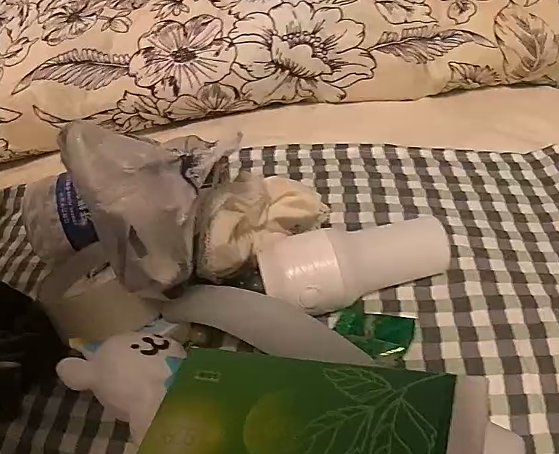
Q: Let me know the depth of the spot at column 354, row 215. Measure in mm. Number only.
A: 285
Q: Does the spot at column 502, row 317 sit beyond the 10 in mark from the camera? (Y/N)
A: N
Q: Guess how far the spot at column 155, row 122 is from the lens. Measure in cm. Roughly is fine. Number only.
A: 44
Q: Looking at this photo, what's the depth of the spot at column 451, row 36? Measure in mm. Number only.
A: 418
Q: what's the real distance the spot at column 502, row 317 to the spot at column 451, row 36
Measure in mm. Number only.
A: 331
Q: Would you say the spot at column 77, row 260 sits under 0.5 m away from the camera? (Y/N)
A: Y
